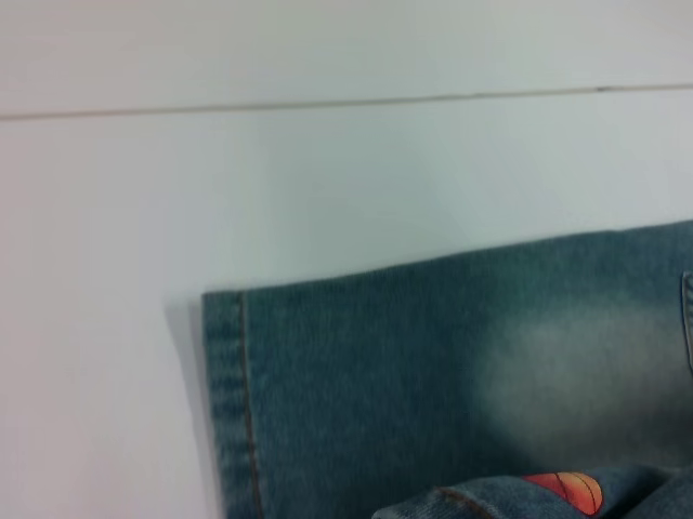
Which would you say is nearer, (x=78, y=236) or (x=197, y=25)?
(x=78, y=236)

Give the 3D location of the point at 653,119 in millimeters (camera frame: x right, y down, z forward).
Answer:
(226, -104, 481)

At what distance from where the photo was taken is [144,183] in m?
0.318

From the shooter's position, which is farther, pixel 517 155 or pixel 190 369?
pixel 517 155

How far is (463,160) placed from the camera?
394 mm

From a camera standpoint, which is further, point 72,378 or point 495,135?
point 495,135

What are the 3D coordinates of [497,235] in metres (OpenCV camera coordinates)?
(0.089, -0.015, 0.370)

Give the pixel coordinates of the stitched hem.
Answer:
(227, 400)

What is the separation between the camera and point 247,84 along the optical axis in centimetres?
37.2

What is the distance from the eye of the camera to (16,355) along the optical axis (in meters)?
0.259

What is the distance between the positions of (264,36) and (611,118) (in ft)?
0.806

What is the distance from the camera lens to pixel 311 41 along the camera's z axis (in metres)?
0.408

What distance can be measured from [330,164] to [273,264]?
75mm

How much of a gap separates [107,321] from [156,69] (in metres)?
0.152

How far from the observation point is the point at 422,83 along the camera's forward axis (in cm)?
42.0

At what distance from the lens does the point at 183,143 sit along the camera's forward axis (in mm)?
338

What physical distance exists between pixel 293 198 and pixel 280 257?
38 millimetres

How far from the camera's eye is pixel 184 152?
1.097ft
